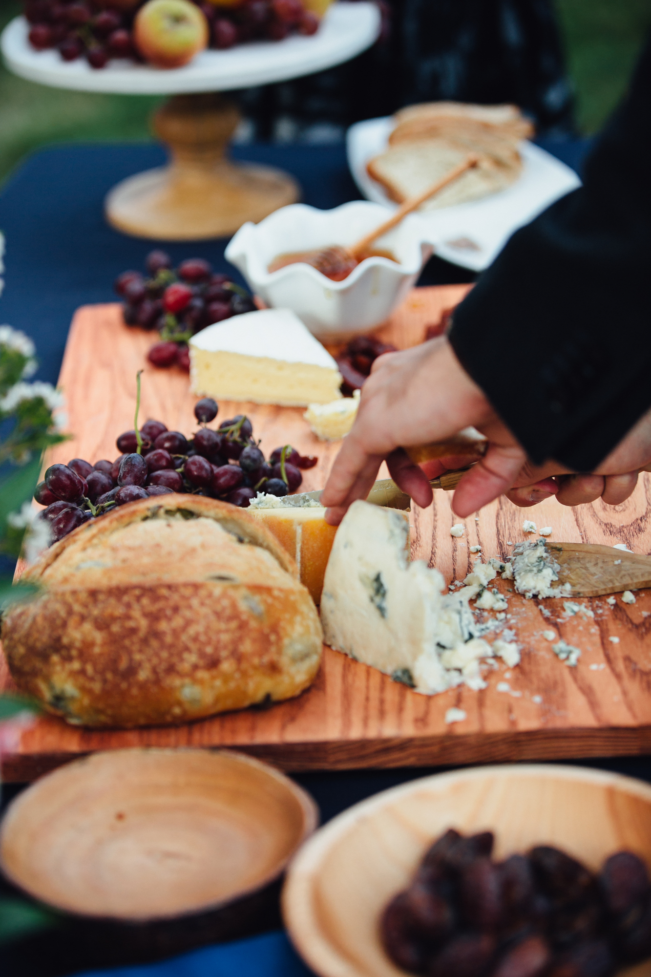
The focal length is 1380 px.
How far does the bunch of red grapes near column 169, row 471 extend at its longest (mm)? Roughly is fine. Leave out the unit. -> 171
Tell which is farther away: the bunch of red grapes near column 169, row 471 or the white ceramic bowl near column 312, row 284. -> white ceramic bowl
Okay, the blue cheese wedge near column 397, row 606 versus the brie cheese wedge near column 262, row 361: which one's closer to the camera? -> blue cheese wedge
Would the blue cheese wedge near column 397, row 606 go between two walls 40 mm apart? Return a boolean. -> False
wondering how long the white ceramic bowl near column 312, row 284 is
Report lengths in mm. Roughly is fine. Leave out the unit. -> 144
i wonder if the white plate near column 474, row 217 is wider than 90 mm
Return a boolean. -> True
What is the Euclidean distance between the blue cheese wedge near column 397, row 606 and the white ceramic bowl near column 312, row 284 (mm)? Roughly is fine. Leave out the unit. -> 353
